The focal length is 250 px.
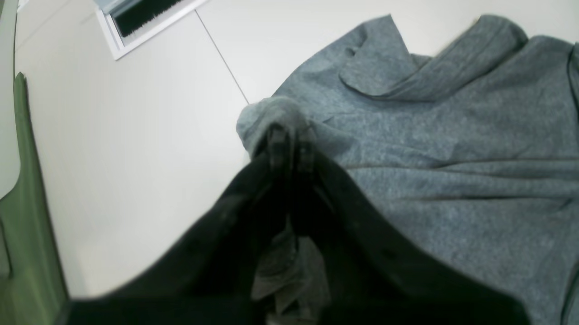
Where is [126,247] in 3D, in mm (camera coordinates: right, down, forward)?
(-189, 92, 275)

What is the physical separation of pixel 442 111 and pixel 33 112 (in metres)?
0.54

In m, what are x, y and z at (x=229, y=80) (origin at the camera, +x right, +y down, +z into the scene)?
(-0.076, -0.099, 0.288)

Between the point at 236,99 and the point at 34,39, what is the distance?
1.288 feet

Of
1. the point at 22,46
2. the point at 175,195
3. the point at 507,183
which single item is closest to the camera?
the point at 507,183

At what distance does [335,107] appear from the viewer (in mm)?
247

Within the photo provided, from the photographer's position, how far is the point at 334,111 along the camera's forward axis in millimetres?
246

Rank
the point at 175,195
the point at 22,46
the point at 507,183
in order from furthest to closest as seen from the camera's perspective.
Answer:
1. the point at 22,46
2. the point at 175,195
3. the point at 507,183

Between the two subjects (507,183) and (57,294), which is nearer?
(507,183)

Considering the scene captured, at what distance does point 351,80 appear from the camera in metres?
0.24

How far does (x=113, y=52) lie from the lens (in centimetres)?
34.0

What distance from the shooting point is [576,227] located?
0.19 meters

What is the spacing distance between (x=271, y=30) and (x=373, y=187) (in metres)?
0.21

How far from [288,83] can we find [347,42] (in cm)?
7.5

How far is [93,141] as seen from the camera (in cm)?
31.5

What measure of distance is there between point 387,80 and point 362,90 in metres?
0.03

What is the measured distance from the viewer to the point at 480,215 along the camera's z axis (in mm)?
199

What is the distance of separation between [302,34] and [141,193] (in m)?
0.26

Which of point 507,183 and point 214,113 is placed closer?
point 507,183

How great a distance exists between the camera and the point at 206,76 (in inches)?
11.66

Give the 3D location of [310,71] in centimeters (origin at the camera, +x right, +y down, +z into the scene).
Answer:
(1.8, -10.0, 26.1)

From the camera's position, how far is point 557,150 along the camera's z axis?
0.659 feet

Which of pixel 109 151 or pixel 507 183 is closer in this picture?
pixel 507 183
